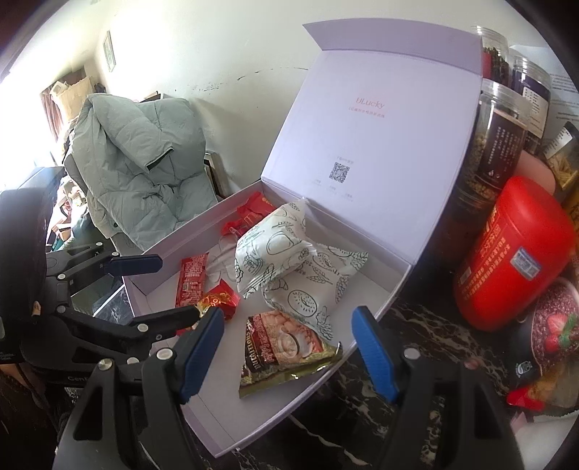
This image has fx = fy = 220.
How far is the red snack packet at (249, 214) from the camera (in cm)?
28.2
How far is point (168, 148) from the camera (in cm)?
58.3
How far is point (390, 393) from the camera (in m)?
0.060
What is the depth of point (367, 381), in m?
0.170
